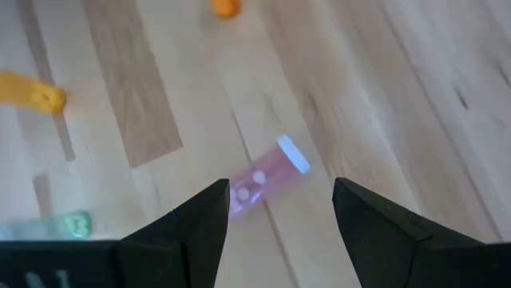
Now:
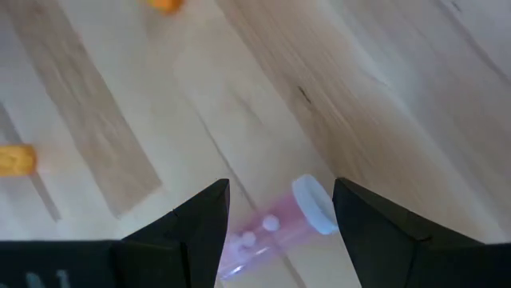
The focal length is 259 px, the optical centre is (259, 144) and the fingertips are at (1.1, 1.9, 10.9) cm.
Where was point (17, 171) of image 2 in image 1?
[44, 108]
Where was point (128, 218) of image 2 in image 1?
[143, 169]
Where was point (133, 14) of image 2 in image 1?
[195, 12]
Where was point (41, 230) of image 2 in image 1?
[52, 166]
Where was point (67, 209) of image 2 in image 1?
[84, 151]
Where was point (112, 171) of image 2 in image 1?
[138, 128]
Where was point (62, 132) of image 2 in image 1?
[99, 86]
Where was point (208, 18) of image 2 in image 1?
[254, 29]
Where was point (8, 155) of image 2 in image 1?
[42, 92]
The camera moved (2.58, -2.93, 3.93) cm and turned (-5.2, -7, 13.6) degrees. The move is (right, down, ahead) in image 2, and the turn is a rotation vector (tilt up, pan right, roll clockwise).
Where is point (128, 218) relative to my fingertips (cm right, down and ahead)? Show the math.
Match in image 1: (143, 169)
Lens distortion: small
With the camera's turn undone = (143, 169) rotated by (5.2, 7, -13.6) degrees = (186, 167)
Disparity in x = 186 - 128 = 58 px
Pixels from centre = 186 - 259 = -73 px
Depth = (focal length · move right - pixels from centre · move ahead) / disparity = (259 · 2.58 - (-73) · 3.93) / 58 = (668.22 - (-286.89)) / 58 = 955.11 / 58 = 16.5 cm
Right of the camera = (x - centre x) · depth / focal length = (128 - 259) · 16.5 / 259 = -8.3 cm
Down from the camera = (y - centre y) · depth / focal length = (218 - 144) · 16.5 / 259 = 4.7 cm
From the fingertips = (right, down, depth) - fingertips = (-8.3, 4.7, 16.5) - (1.1, 1.9, 10.9) = (-9.4, 2.8, 5.6) cm
Would closing now pinch that exact spot? no
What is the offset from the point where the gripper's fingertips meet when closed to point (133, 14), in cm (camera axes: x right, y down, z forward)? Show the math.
Match in image 1: (195, 12)
Lens distortion: small
With the camera's turn undone = (195, 12) rotated by (5.2, 7, -13.6) degrees = (193, 1)
Disparity in x = 193 - 133 = 60 px
Pixels from centre = 193 - 259 = -66 px
Depth = (focal length · move right - pixels from centre · move ahead) / disparity = (259 · 2.58 - (-66) · 3.93) / 60 = (668.22 - (-259.38)) / 60 = 927.6 / 60 = 15.5 cm
Right of the camera = (x - centre x) · depth / focal length = (133 - 259) · 15.5 / 259 = -7.5 cm
Down from the camera = (y - centre y) · depth / focal length = (14 - 144) · 15.5 / 259 = -7.8 cm
From the fingertips = (right, down, depth) - fingertips = (-7.5, -7.8, 15.5) - (1.1, 1.9, 10.9) = (-8.6, -9.7, 4.6) cm
Would closing now pinch that exact spot? no
